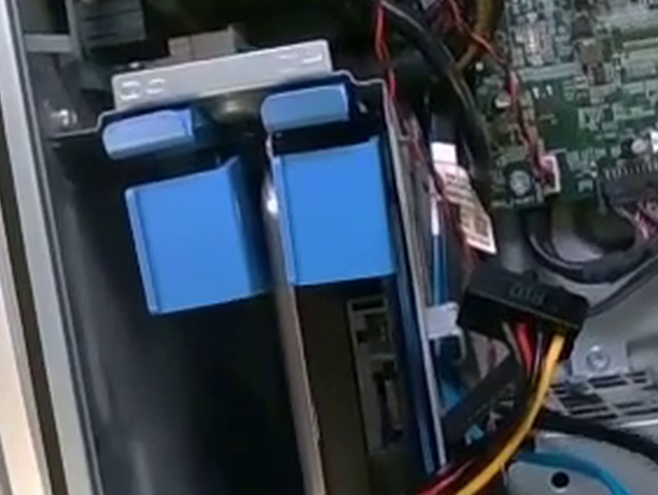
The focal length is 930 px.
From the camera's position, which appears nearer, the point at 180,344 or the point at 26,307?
the point at 26,307

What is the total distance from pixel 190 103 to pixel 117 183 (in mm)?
33

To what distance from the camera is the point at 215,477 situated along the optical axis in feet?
0.895

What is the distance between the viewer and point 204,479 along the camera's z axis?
0.261m

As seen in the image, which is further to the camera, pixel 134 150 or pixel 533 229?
pixel 533 229

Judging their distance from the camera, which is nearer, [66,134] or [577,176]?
[66,134]

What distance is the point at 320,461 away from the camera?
0.192 m

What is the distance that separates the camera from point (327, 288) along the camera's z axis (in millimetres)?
191

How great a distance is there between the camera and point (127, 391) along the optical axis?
0.220m

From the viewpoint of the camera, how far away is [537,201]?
1.039 feet

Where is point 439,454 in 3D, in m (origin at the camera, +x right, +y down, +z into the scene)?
(0.023, 0.044, 0.191)

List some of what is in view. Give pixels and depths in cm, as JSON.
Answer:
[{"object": "disk", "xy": [360, 381], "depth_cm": 19.1}]

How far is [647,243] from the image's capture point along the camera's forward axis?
30.4cm

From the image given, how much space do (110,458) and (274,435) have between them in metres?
0.122

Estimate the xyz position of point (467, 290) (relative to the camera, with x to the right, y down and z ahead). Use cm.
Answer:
(2.7, 0.8, 17.7)

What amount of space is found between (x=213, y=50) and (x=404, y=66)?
0.172 feet

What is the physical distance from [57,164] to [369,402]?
0.263 feet

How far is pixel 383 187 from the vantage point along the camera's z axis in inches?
7.34
